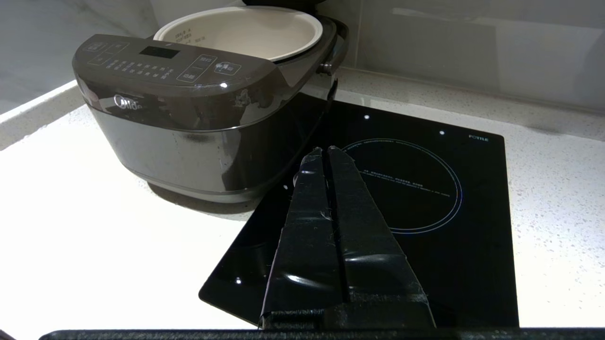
Operator: From the camera's point of view, how much farther is the surface at x=412, y=53 than the surface at x=163, y=245?
Robot: 18.8 cm
Operator: At what distance from the camera does the surface at x=18, y=281 appear?
Robot: 34.5 cm
Operator: Which is farther away in this picture, the surface at x=399, y=59 or the surface at x=479, y=308?
Robot: the surface at x=399, y=59
Operator: For this image, determine the depth of the surface at x=129, y=307.
Robot: 32.3 cm
Operator: please estimate depth for the surface at x=547, y=31
Robot: 46.8 cm
